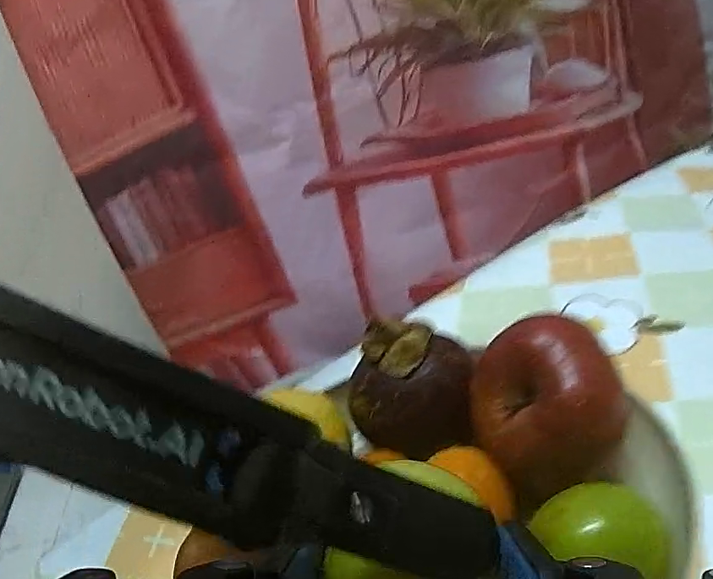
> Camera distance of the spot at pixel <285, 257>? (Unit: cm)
81.7
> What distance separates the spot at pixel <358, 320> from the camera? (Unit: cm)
86.4
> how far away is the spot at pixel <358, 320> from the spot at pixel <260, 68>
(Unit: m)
0.362
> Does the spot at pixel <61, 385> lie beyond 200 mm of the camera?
nope
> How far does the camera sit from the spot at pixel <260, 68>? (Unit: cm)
70.7
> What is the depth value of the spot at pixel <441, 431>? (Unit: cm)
23.3
